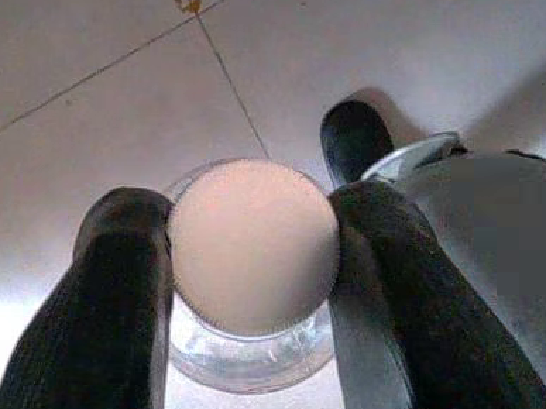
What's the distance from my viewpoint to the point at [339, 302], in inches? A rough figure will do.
Roughly 4 in.
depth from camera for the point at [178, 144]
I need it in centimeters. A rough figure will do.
Roughly 64 cm.
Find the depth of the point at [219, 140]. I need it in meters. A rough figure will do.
Roughly 0.63 m.
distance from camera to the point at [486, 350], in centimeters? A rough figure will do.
Roughly 6 cm.
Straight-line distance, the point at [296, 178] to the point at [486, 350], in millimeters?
Roughly 40 mm.
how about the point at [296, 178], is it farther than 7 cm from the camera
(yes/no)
Yes.
